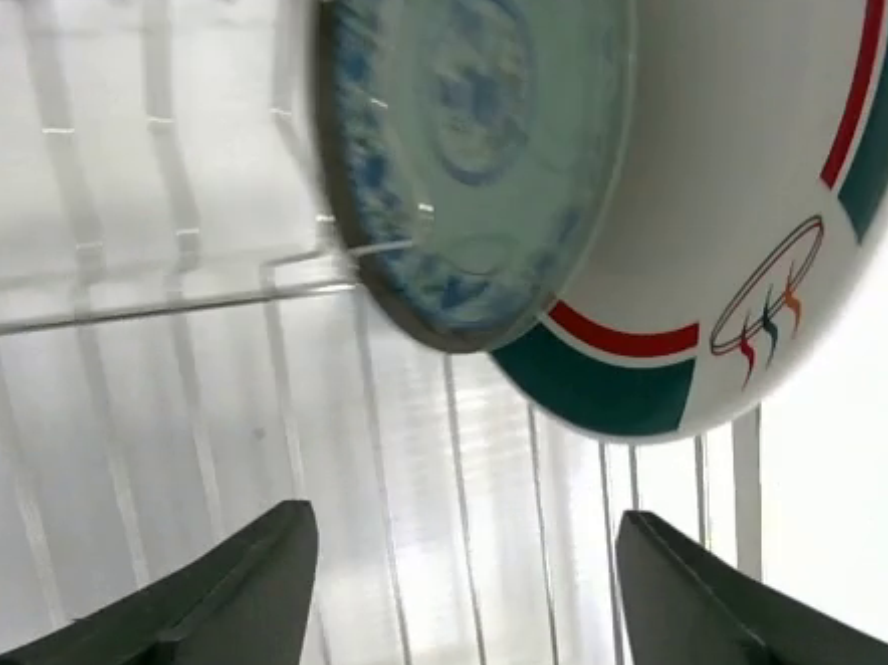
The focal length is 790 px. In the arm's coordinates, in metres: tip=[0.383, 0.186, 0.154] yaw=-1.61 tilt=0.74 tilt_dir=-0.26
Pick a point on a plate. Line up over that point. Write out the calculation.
Plate: pixel (475, 87)
Spot straight below the gripper: (383, 412)
Offset right in the image ≈ 0.020 m
Offset up in the image ≈ 0.101 m
Image right, in the arm's axes = (cos(yaw), sin(yaw)) = (cos(-1.61), sin(-1.61)) = (-0.039, -0.999)
Image up, in the arm's axes = (-sin(yaw), cos(yaw)) = (0.999, -0.039)
Move = offset right × image right + offset up × image up = 0.020 × (-0.039, -0.999) + 0.101 × (0.999, -0.039) = (0.100, -0.024) m
Target = tip + move = (0.383, 0.186) + (0.100, -0.024) = (0.483, 0.162) m
Length of the move = √(0.100² + (-0.024)²) = 0.103 m
Lined up already (within 0.02 m)? 0.103 ≥ 0.02, so no
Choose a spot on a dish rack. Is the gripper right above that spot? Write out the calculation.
Dish rack: pixel (95, 348)
Spot straight below the gripper: (383, 412)
Offset right in the image ≈ -0.103 m
Offset up in the image ≈ 0.027 m
Image right, in the arm's axes = (cos(yaw), sin(yaw)) = (cos(-1.61), sin(-1.61)) = (-0.039, -0.999)
Image up, in the arm's axes = (-sin(yaw), cos(yaw)) = (0.999, -0.039)
Move = offset right × image right + offset up × image up = -0.103 × (-0.039, -0.999) + 0.027 × (0.999, -0.039) = (0.031, 0.102) m
Target = tip + move = (0.383, 0.186) + (0.031, 0.102) = (0.414, 0.288) m
Length of the move = √(0.031² + 0.102²) = 0.107 m
Lined up (within 0.02 m)? 0.107 ≥ 0.02, so no
